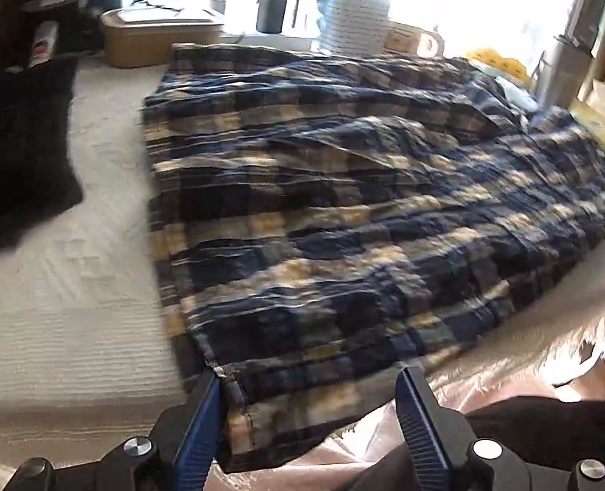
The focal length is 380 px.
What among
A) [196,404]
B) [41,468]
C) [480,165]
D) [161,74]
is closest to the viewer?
[41,468]

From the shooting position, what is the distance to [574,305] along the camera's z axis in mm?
188

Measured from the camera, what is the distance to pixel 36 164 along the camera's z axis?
0.165 metres

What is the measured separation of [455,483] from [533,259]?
15.4cm

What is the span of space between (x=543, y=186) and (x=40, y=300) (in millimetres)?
321

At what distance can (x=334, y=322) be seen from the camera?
0.442 feet

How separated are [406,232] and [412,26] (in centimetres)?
56.8

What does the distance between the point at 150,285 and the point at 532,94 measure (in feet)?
2.311

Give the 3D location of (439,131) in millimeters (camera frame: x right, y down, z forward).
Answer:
(116, -100, 297)

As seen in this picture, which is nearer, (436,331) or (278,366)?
(278,366)

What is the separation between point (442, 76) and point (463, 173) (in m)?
0.244

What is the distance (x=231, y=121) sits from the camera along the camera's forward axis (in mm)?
243

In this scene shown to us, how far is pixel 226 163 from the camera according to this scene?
0.191 metres

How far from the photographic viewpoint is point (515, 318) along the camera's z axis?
16.9 cm

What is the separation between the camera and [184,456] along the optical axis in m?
0.072

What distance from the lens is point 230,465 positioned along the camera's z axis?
0.330 ft

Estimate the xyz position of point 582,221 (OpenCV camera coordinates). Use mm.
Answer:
(200, -22, 216)

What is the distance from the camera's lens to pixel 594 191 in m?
0.262

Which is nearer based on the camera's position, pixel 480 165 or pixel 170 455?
pixel 170 455

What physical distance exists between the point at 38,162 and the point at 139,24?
326 mm

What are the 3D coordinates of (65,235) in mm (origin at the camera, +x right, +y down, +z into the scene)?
(-117, -7, 160)

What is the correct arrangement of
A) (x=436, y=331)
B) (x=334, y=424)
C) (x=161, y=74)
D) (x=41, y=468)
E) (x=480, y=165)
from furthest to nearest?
1. (x=161, y=74)
2. (x=480, y=165)
3. (x=436, y=331)
4. (x=334, y=424)
5. (x=41, y=468)

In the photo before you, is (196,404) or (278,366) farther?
(278,366)
